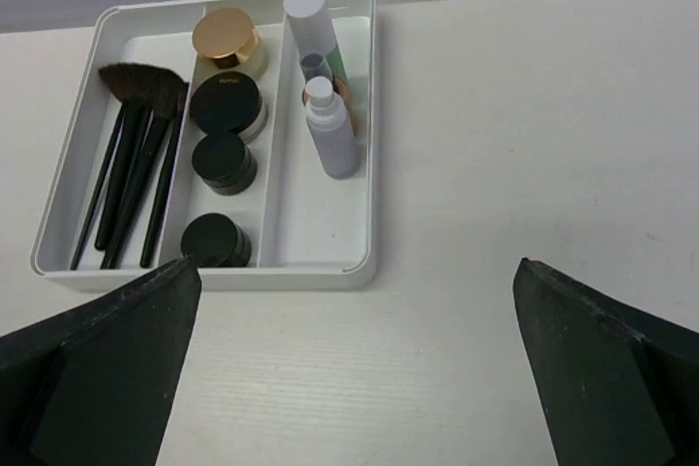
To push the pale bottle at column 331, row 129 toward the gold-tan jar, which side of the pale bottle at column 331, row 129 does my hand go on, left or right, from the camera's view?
right
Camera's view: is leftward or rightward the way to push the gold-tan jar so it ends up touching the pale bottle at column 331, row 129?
rightward
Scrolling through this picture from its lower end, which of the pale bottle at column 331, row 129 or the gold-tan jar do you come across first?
the pale bottle
